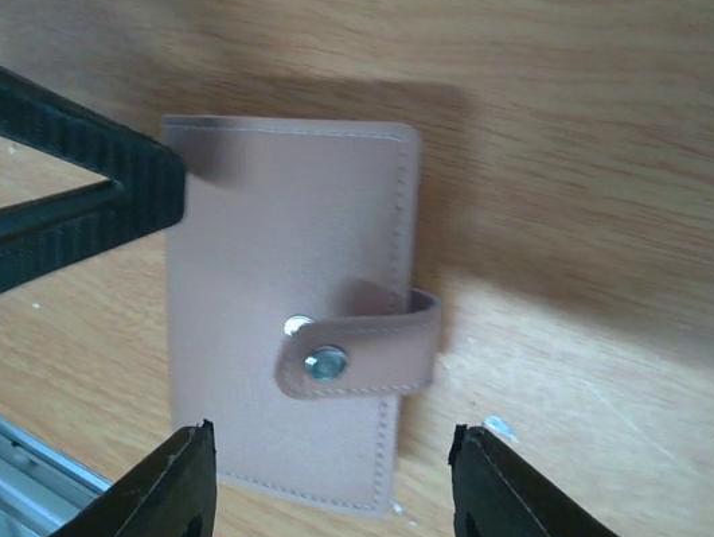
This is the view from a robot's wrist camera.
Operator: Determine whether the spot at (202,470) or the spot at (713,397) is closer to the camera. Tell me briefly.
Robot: Pretty sure it's the spot at (202,470).
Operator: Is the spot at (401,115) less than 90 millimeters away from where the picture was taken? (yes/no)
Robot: no
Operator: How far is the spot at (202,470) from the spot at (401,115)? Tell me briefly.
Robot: Roughly 94 millimeters.
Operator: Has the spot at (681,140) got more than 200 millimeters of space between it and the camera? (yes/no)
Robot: no
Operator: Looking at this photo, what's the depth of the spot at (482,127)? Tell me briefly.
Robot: Looks like 128 millimeters.
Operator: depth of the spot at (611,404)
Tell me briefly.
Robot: I'd estimate 134 millimeters.
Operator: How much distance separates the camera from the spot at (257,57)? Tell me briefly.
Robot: Roughly 144 millimeters.
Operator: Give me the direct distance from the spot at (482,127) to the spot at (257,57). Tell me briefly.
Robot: Straight line: 64 millimeters.
